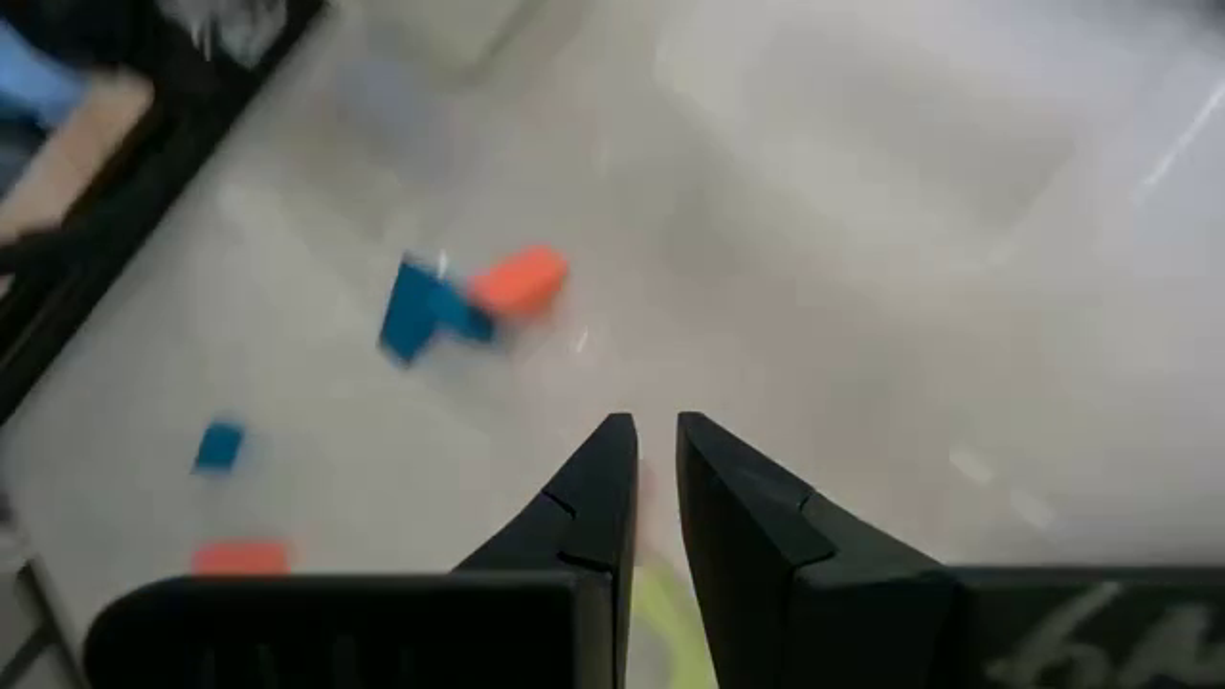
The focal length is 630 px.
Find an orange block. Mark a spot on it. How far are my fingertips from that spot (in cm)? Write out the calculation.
Where the fingertips would meet: pixel (668, 449), depth: about 10.9 cm
Orange block: pixel (517, 288), depth: about 33.3 cm
Forward = object depth - fingertip depth = 33.3 - 10.9 = 22.4 cm
Right of the fingertips: about -5.8 cm
Down from the fingertips: about -4.8 cm
Total distance = sqrt(forward^2 + right^2 + down^2) = sqrt(22.4^2 + (-5.8)^2 + (-4.8)^2) = 23.6 cm
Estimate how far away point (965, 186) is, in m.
0.300
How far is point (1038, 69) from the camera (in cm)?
29.8
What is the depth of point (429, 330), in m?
0.387
